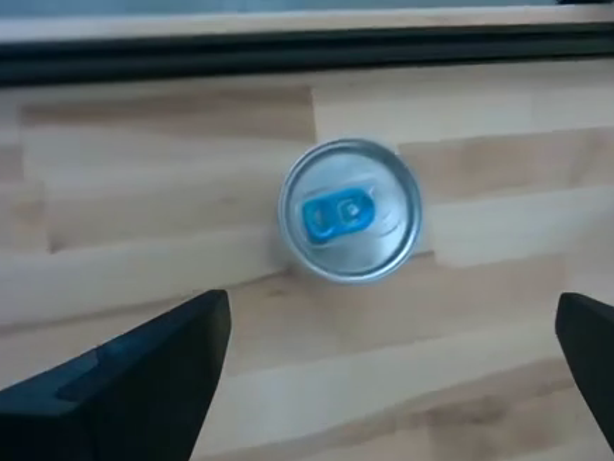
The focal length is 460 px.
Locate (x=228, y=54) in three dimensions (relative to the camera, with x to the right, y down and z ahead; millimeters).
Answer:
(-49, -111, 293)

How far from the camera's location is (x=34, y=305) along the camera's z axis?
0.913ft

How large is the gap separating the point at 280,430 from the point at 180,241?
13.2 cm

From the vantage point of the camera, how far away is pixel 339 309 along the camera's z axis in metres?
0.29

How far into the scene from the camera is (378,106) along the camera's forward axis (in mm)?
311

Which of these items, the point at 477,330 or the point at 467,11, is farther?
the point at 467,11

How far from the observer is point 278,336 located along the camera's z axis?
28.9 cm

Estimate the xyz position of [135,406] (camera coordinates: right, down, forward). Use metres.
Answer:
(-0.025, 0.026, 0.071)

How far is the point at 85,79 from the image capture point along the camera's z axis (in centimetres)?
29.2

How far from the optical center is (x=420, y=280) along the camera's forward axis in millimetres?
300

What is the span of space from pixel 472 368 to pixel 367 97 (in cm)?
19.9

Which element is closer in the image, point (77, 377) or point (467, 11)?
point (77, 377)

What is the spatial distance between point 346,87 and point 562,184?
0.571ft

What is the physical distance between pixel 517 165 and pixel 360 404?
0.20 meters

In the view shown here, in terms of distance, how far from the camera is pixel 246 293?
0.950 ft

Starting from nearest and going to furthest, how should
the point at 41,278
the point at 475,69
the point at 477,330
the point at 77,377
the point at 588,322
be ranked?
the point at 77,377 < the point at 588,322 < the point at 41,278 < the point at 477,330 < the point at 475,69

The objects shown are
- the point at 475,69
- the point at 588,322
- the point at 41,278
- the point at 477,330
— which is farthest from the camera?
the point at 475,69

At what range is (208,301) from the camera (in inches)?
3.92

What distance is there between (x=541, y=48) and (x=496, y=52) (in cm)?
3.9

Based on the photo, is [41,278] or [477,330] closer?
[41,278]

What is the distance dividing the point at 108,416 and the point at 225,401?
0.762ft

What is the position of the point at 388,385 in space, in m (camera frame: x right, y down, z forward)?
(0.053, 0.101, 0.292)

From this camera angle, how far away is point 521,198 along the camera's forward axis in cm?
31.4
